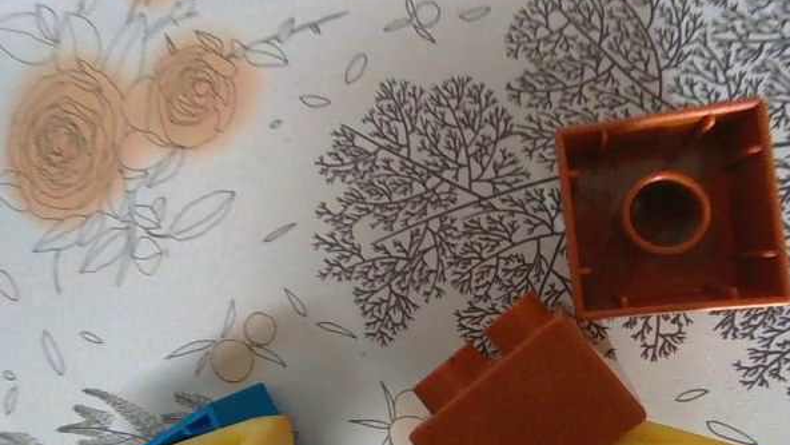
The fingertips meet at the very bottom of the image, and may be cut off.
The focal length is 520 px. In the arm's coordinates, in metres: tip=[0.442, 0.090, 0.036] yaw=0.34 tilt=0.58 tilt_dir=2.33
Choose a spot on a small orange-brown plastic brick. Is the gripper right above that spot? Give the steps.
Small orange-brown plastic brick: at (517, 422)
Going straight down, the gripper lands at: (437, 440)
Offset right in the image ≈ 0.015 m
Offset up in the image ≈ 0.007 m
Image right, in the arm's axes = (cos(yaw), sin(yaw)) = (cos(0.34), sin(0.34)) = (0.943, 0.333)
Image up, in the arm's axes = (-sin(yaw), cos(yaw)) = (-0.333, 0.943)
Move = offset right * image right + offset up * image up = 0.015 * (0.943, 0.333) + 0.007 * (-0.333, 0.943) = (0.012, 0.012) m
Goal = tip + move = (0.442, 0.090) + (0.012, 0.012) = (0.454, 0.102) m
Length of the move = sqrt(0.012^2 + 0.012^2) = 0.017 m
Lined up (within 0.02 m)? 0.017 < 0.02, so yes
